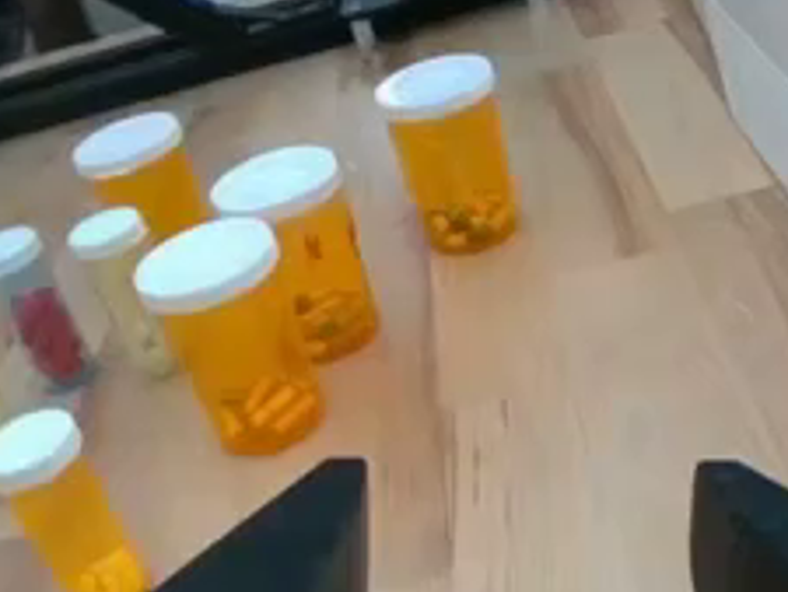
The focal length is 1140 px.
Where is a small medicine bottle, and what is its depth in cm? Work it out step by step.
Position in the image: (208, 281)
Opposite edges: (188, 233), (301, 435)
Size in pixels = √((301 − 188)² + (435 − 233)²) = 231 px
Actual size ≈ 7.4 cm
Depth = focal length × actual size ÷ size in pixels = 1140 × 7.4 ÷ 231 = 36.5 cm
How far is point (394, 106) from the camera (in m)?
0.422
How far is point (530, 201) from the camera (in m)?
0.470
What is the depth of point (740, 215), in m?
0.419
